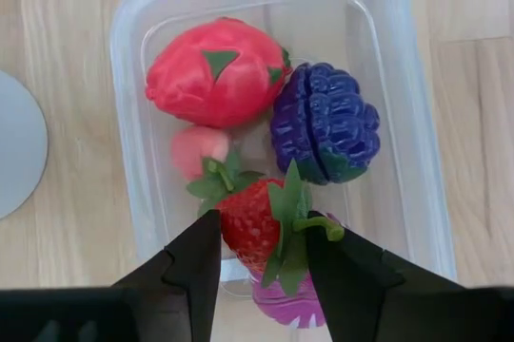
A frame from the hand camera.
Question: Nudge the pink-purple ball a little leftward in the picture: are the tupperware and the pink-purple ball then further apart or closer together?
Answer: further apart

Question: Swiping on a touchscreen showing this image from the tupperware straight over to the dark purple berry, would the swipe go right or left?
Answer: left

